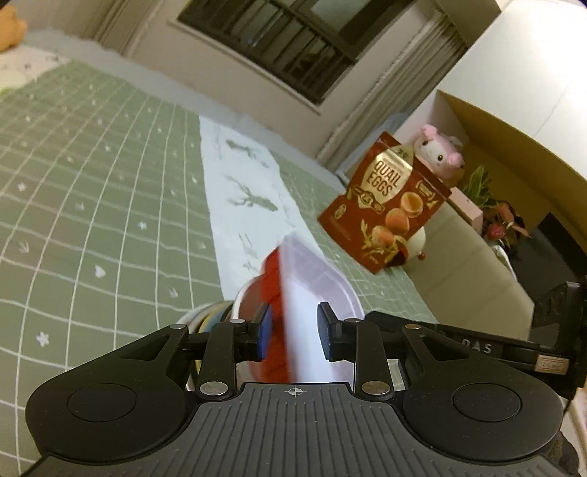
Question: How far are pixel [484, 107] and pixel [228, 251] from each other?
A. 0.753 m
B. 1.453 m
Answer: B

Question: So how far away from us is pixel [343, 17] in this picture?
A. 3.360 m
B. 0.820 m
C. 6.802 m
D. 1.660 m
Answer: D

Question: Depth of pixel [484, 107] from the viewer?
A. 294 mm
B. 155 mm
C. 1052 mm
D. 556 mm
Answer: C

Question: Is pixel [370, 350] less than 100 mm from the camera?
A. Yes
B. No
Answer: A

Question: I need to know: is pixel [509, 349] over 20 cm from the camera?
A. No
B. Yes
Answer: A

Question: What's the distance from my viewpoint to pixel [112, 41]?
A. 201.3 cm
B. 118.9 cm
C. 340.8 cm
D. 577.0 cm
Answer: B

